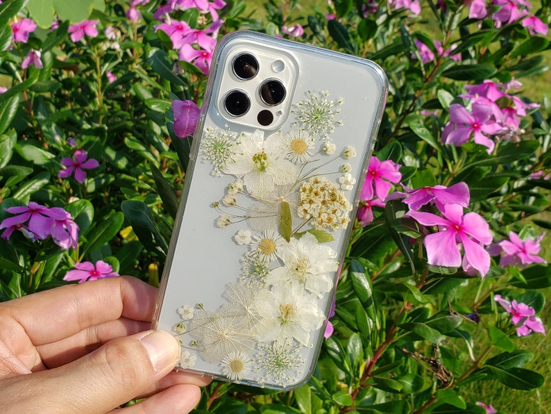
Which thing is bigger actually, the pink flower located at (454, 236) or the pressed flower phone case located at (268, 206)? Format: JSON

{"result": "pressed flower phone case"}

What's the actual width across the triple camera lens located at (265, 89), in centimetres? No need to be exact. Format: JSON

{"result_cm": 3}

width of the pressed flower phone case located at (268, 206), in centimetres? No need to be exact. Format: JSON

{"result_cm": 8}

